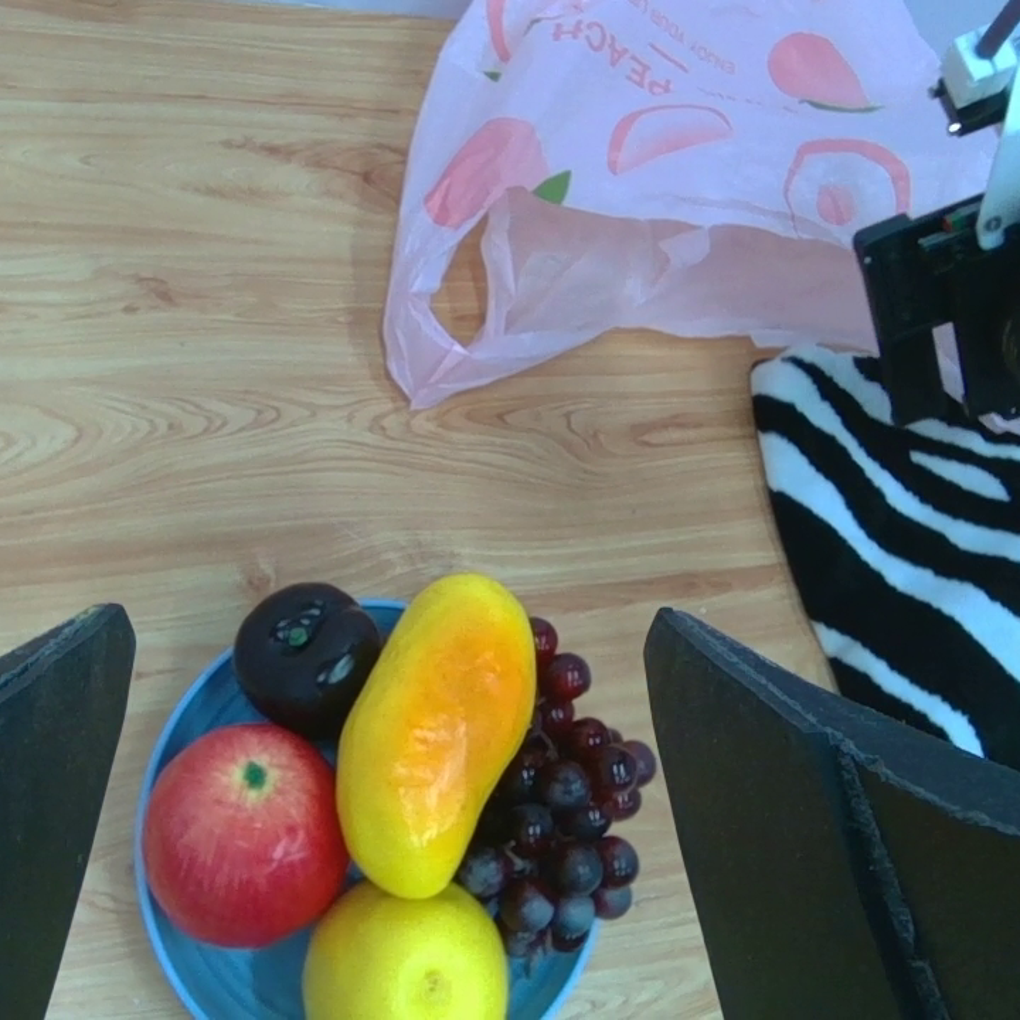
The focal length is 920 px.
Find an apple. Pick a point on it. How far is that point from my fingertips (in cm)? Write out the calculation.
Where the fingertips would meet: pixel (387, 636), depth ≈ 14.9 cm
Apple: pixel (244, 847), depth ≈ 31.9 cm
Forward = object depth - fingertip depth = 31.9 - 14.9 = 17.0 cm
Right of the fingertips ≈ -5.1 cm
Down from the fingertips ≈ 9.6 cm
Straight-line distance = √(forward² + right² + down²) = √(17.0² + (-5.1)² + 9.6²) = 20.2 cm
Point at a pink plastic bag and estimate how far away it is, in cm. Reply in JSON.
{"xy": [679, 139], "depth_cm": 51.2}
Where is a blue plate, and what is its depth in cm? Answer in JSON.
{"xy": [231, 982], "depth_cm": 36.1}
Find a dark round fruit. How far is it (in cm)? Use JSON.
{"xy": [615, 852], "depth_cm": 36.2}
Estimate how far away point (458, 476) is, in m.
0.49
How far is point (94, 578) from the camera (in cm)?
42.4
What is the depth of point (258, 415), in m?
0.48
